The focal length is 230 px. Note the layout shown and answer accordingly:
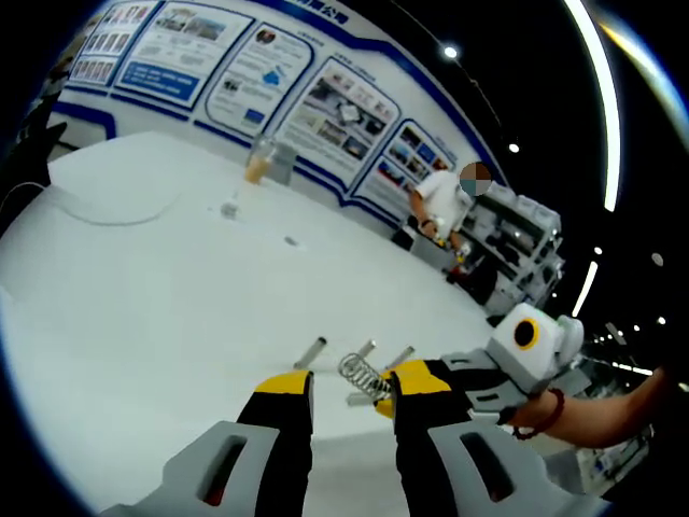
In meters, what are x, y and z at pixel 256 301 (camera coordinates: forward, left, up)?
(0.307, 0.133, -0.053)

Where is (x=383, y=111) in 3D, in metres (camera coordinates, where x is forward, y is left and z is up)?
(1.904, -0.345, 1.529)

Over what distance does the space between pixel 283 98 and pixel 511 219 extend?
9.256 ft

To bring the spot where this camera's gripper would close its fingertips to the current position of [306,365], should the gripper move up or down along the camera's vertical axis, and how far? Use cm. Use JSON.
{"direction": "down", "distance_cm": 6.1}

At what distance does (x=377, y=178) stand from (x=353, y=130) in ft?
1.920

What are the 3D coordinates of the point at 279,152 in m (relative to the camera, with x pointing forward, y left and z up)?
(1.597, 0.554, 0.884)

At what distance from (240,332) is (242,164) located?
2053 mm

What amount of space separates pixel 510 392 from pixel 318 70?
2335mm

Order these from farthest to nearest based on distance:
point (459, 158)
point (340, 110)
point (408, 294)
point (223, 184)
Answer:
point (459, 158), point (340, 110), point (408, 294), point (223, 184)

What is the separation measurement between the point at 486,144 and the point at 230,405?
3522mm

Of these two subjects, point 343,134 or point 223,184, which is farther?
point 343,134

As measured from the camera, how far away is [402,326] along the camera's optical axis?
20.16 inches

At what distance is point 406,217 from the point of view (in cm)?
273.0

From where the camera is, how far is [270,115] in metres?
1.638

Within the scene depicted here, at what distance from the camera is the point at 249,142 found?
5.635ft

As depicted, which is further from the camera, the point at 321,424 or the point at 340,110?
the point at 340,110

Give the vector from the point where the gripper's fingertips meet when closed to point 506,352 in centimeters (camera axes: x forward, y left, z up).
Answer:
(4.5, -14.0, -2.2)

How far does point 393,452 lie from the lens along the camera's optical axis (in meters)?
0.204

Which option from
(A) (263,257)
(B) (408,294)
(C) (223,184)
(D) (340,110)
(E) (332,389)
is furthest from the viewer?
(D) (340,110)

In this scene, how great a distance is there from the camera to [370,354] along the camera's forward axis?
1.174 ft

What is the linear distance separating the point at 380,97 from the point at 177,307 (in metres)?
2.388

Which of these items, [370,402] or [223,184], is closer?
[370,402]

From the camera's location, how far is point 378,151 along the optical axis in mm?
2148

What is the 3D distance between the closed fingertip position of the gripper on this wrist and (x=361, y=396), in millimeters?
191

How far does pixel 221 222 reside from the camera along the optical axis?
1.351ft

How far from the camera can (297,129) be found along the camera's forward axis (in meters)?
1.796

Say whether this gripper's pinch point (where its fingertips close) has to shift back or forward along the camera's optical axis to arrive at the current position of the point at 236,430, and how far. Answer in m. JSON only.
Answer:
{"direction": "back", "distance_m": 0.063}
